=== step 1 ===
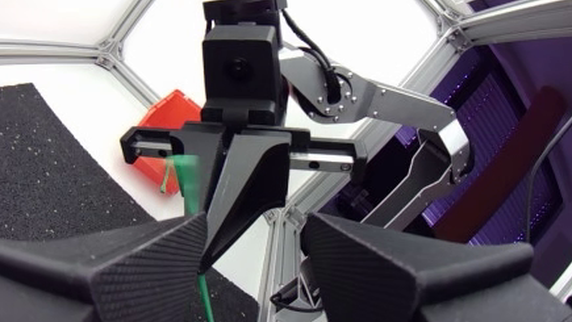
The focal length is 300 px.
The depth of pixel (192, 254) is 8.2 cm.
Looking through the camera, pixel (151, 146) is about 18.8 cm away.
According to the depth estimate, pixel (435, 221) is 215.7 cm from the camera.
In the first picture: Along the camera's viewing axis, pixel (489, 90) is 226.0 cm out.
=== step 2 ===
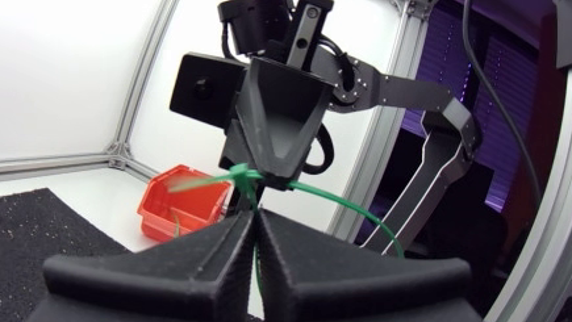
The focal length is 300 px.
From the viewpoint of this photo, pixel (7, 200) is 37.2 cm away.
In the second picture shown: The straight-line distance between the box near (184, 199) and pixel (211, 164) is 15.2 cm.
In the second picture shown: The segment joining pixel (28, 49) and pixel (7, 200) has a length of 32.7 cm.
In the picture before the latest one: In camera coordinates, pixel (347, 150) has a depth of 19.0 cm.
